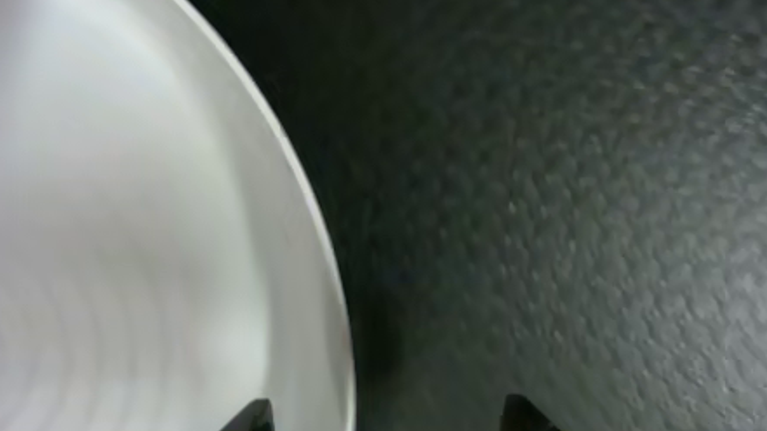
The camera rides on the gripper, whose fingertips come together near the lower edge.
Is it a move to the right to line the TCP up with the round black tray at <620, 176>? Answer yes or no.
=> yes
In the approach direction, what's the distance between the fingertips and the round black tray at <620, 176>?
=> roughly 38 mm
